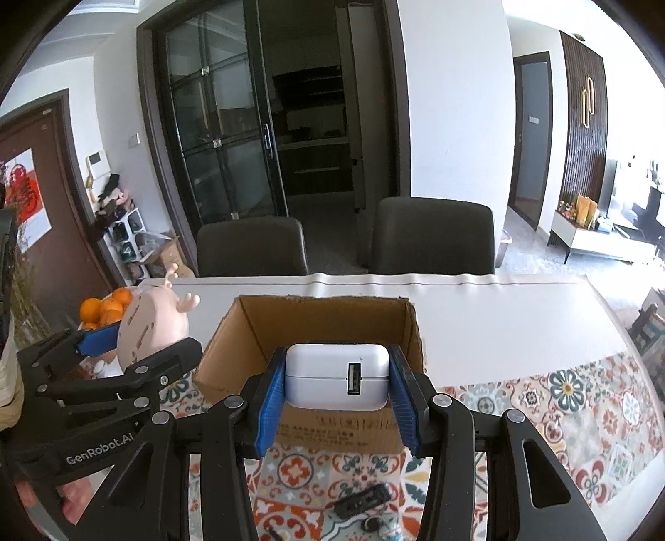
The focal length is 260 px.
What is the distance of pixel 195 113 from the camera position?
1.138 metres

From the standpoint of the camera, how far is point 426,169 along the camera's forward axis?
116.5cm

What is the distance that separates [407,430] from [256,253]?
0.665 m

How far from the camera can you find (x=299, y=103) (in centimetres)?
272.5

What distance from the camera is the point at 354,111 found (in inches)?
48.37

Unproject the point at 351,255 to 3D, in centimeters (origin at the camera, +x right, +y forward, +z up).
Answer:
(12.0, 203.1, 24.6)

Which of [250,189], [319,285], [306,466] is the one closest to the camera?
[306,466]

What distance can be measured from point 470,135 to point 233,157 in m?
1.346

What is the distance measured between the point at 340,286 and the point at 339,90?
3.170 meters

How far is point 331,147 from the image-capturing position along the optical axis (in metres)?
2.867

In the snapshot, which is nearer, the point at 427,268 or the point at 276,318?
the point at 276,318

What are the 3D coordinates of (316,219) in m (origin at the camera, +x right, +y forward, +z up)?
(-0.206, 2.661, 0.709)

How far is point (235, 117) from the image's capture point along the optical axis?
116.5 cm

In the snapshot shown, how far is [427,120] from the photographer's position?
99.9 centimetres

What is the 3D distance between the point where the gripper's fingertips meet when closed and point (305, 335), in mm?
235

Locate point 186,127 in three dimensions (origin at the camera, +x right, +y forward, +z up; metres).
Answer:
(-0.951, 1.190, 1.014)

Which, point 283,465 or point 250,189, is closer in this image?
point 283,465

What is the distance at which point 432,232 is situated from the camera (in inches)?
27.70

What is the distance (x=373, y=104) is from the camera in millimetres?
1163

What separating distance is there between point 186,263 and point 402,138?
5.513ft

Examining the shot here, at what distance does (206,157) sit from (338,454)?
1690 mm

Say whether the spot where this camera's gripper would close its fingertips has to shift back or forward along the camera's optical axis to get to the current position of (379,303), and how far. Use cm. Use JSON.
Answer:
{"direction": "forward", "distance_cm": 17.7}

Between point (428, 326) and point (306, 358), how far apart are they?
40.5 cm

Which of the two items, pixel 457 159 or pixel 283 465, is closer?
pixel 283 465

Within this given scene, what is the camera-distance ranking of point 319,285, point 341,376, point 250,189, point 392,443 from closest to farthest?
point 341,376, point 392,443, point 319,285, point 250,189

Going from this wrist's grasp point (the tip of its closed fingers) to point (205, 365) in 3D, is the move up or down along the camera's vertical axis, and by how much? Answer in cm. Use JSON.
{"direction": "down", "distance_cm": 5.2}

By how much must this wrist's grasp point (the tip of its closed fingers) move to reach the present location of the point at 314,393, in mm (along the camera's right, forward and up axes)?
(-10, -33, -6)
